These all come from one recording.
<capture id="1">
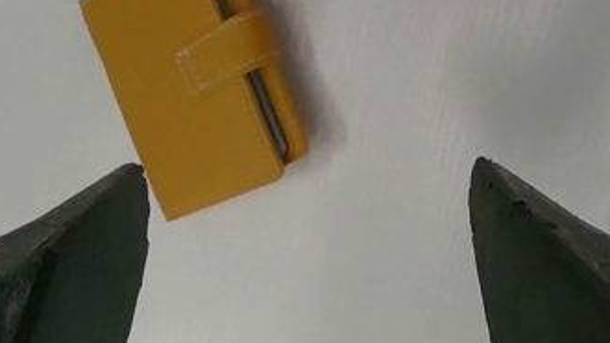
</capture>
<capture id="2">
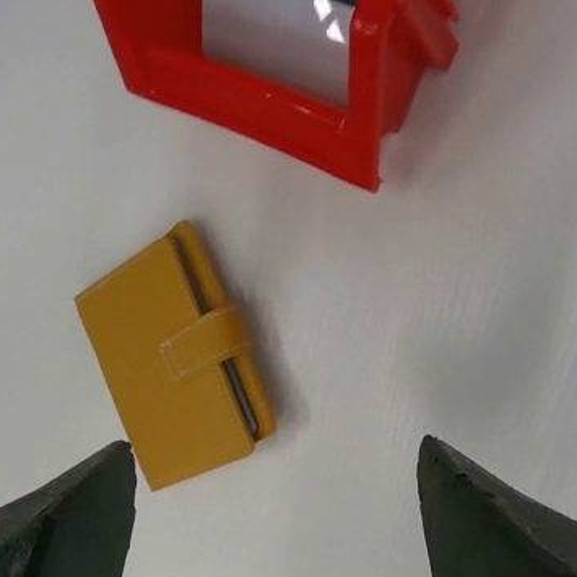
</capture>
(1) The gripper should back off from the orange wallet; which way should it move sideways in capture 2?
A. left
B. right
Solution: B
